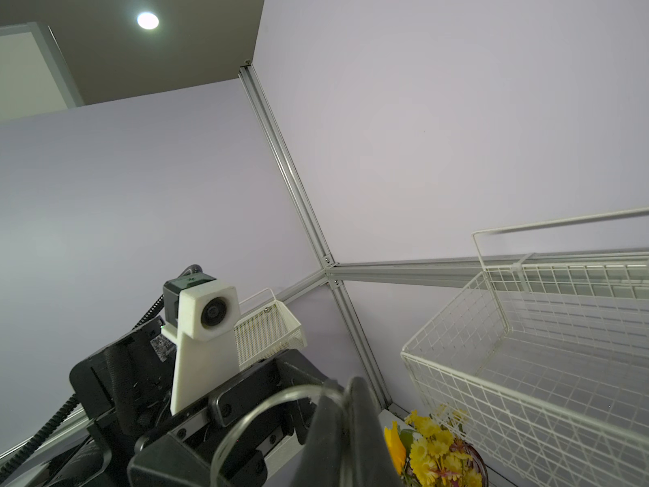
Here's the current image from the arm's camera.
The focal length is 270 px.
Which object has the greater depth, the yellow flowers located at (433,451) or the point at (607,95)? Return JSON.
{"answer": "yellow flowers located at (433,451)"}
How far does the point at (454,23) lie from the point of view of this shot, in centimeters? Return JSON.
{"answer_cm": 26.1}
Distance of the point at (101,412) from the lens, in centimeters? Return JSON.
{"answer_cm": 23.6}
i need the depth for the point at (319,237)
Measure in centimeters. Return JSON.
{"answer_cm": 75.6}
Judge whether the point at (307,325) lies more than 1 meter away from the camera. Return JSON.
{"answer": false}
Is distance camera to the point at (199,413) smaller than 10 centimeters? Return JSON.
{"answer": false}
